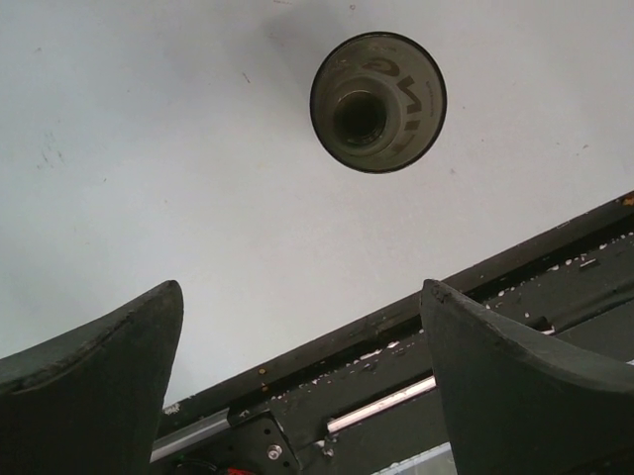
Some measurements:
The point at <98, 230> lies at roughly 376mm from the camera.
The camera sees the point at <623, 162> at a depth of 383mm.
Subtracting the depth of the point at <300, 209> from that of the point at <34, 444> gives -313mm.
